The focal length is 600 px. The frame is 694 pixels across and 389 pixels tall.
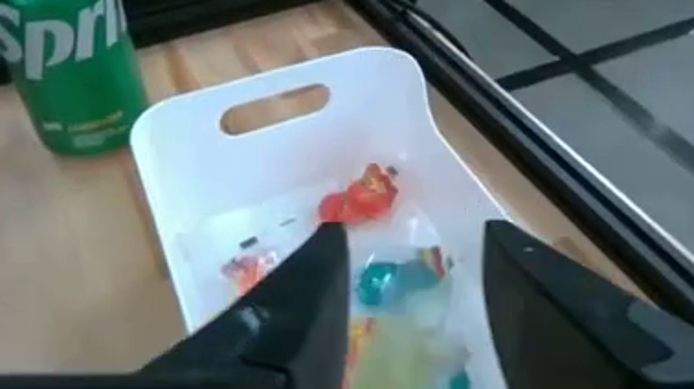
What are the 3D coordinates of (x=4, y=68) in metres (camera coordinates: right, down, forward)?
(-0.224, -0.083, 0.395)

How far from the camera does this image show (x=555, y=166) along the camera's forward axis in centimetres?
32.8

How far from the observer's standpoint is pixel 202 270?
300 millimetres

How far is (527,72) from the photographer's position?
1.746m

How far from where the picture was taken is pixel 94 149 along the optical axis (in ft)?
1.135

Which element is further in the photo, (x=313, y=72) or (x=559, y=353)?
(x=313, y=72)

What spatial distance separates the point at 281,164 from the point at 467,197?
97mm

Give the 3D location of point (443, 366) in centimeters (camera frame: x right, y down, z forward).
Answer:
(4.2, 7.4, 26.4)

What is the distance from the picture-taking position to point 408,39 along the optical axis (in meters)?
0.417

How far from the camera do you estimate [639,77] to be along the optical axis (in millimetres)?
1731

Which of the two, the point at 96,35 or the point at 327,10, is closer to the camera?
the point at 96,35

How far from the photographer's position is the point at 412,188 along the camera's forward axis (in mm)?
315

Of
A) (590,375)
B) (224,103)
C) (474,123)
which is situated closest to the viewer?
(590,375)

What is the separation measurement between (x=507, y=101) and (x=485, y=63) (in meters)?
1.491

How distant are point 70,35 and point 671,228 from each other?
4.565 ft

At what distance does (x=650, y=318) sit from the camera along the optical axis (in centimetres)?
6.9

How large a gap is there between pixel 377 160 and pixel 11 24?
0.623 feet

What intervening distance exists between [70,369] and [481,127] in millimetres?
254

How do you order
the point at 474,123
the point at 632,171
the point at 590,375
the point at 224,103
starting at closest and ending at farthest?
the point at 590,375 < the point at 224,103 < the point at 474,123 < the point at 632,171

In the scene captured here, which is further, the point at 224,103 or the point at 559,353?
the point at 224,103

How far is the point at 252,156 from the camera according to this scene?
30.1cm

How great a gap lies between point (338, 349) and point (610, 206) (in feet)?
0.870

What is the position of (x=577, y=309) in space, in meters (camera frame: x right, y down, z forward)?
(0.028, 0.014, 0.072)
